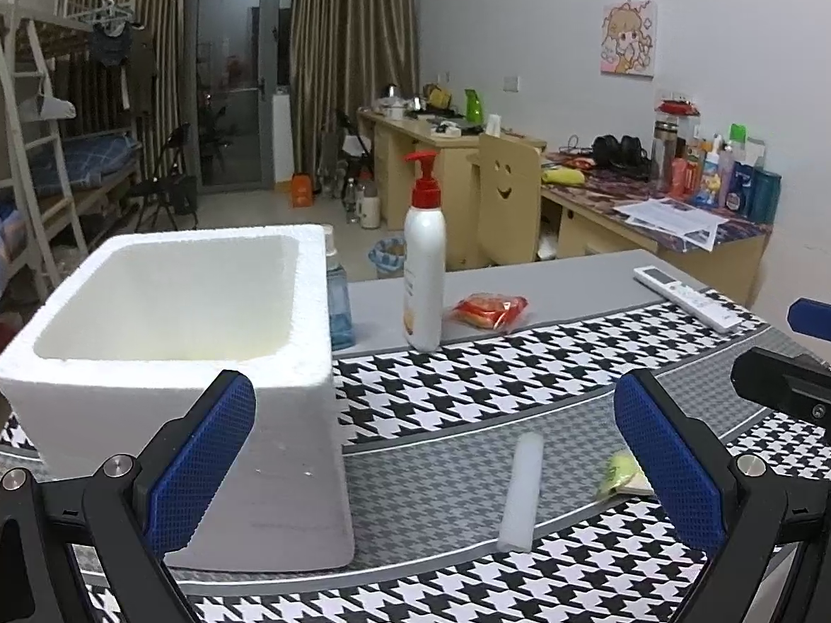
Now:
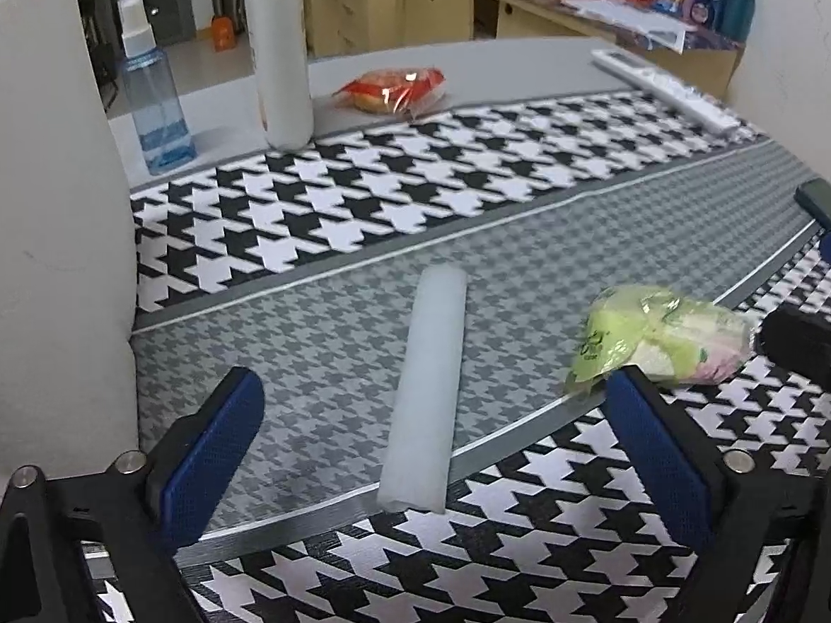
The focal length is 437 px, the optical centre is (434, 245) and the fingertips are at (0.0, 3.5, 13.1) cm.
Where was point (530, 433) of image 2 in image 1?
[575, 518]
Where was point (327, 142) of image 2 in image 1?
[450, 347]
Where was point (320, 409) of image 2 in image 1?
[464, 503]
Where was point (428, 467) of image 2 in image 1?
[524, 531]
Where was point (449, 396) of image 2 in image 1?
[534, 498]
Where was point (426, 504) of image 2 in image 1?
[522, 546]
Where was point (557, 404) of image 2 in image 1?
[590, 505]
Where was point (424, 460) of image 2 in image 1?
[522, 527]
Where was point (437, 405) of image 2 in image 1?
[528, 502]
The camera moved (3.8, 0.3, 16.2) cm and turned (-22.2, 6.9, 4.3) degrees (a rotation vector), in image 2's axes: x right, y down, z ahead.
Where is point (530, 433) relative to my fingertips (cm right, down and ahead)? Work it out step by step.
Match in image 1: (575, 518)
Lens distortion: too large to triangulate
Estimated depth ≈ 15.4 cm
Right of the camera ≈ 3.7 cm
Down from the camera ≈ 7.2 cm
Offset = (right, down, depth) - fingertips = (3.7, 7.2, 15.4) - (0.0, 3.5, 13.1) = (3.7, 3.7, 2.3) cm
Between the fingers? no
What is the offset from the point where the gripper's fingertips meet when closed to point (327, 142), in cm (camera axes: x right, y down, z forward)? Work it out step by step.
Match in image 1: (450, 347)
Lens distortion: too large to triangulate
Estimated depth ≈ 29.8 cm
Right of the camera ≈ -7.6 cm
Down from the camera ≈ -7.3 cm
Offset = (right, down, depth) - fingertips = (-7.6, -7.3, 29.8) - (0.0, 3.5, 13.1) = (-7.6, -10.8, 16.7) cm
Between the fingers? no
